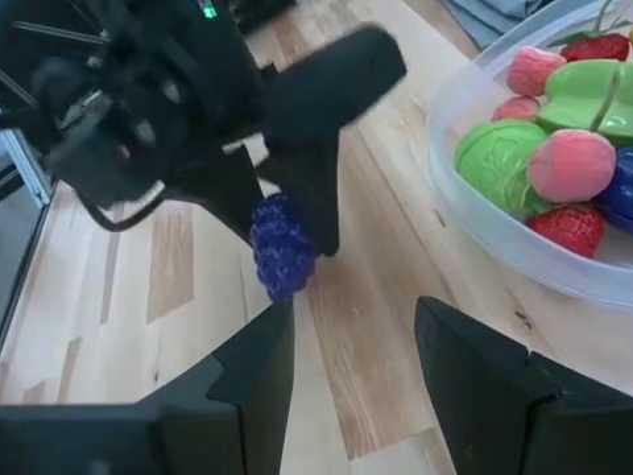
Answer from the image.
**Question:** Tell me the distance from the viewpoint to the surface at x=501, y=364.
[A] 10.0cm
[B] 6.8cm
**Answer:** [B]

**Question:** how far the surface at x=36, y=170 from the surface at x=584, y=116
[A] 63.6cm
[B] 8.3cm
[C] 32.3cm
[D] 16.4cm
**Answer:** [A]

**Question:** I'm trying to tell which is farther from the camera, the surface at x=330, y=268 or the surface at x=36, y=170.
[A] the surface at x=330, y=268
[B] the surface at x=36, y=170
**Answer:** [B]

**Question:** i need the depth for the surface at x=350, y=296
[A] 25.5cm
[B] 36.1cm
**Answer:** [A]

